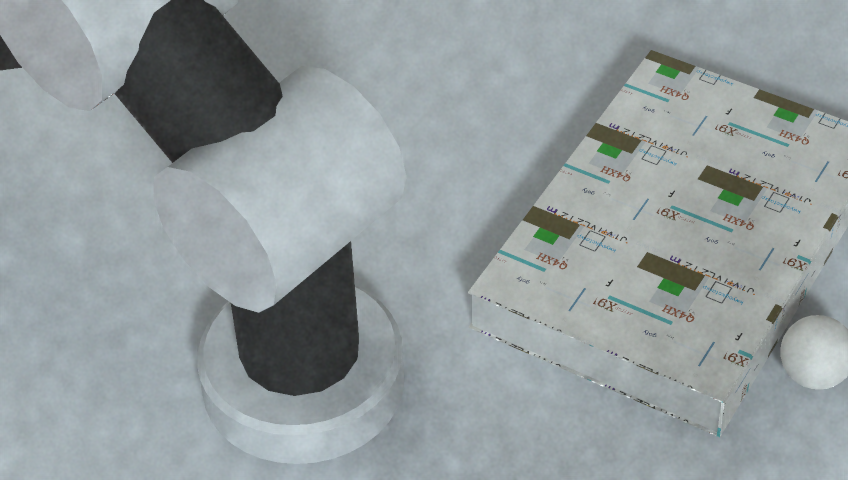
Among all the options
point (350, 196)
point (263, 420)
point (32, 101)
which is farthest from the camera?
point (32, 101)

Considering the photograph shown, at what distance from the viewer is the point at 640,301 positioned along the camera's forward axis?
1.139 meters

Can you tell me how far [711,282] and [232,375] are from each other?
28.5 centimetres

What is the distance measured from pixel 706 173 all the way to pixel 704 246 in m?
0.061

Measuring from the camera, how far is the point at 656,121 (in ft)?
4.065

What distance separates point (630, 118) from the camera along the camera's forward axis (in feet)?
4.074

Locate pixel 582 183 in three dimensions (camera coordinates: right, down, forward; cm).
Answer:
(9.8, -3.5, 120.4)

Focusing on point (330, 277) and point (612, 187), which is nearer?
point (330, 277)

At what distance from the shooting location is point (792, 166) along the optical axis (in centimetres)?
120.9

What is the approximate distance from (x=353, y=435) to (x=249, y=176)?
0.648ft

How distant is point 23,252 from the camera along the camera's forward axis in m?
1.223

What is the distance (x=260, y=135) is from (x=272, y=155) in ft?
0.049

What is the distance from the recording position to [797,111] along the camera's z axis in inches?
48.88

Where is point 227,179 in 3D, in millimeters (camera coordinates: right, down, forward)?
(-97, -30, 966)

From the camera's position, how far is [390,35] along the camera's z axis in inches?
53.16

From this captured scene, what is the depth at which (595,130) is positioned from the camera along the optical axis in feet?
4.053
